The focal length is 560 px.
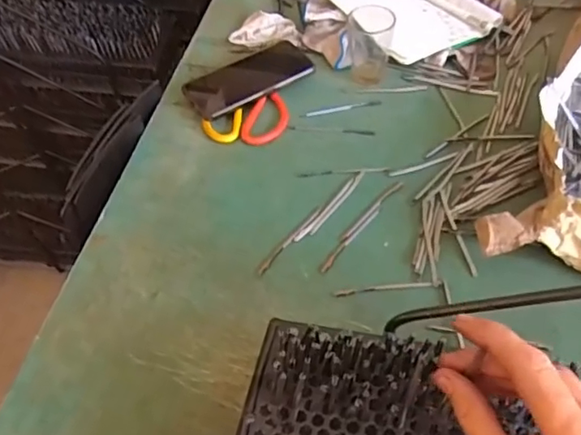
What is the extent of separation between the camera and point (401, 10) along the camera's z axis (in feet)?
2.587

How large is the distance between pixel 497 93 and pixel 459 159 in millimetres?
129

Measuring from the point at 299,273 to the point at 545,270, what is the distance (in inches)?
9.20

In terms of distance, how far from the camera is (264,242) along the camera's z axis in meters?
0.574

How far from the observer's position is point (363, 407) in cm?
37.2

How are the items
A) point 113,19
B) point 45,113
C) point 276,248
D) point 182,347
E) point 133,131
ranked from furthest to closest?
point 45,113 → point 113,19 → point 133,131 → point 276,248 → point 182,347

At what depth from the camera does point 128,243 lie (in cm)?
58.9

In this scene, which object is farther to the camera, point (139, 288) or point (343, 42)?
point (343, 42)

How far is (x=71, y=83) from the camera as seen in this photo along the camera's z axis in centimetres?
111.5

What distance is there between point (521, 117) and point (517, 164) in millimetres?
90

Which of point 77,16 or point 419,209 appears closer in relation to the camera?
point 419,209

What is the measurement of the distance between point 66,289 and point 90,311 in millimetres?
40

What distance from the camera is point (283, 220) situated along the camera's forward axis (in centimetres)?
59.1

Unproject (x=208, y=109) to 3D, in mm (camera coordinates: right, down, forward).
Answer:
(-103, -135, 702)

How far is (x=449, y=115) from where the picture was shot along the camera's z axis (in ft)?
2.209

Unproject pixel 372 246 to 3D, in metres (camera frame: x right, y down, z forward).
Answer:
(0.083, 0.029, 0.567)

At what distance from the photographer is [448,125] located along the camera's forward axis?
66.5 centimetres

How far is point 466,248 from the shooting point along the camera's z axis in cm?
55.2

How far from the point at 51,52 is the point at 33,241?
467 millimetres

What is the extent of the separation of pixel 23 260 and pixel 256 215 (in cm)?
95.7

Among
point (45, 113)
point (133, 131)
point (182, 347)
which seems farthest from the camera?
point (45, 113)

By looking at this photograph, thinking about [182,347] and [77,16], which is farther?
[77,16]

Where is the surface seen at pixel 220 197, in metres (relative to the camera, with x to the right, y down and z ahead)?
(-0.078, -0.022, 0.619)
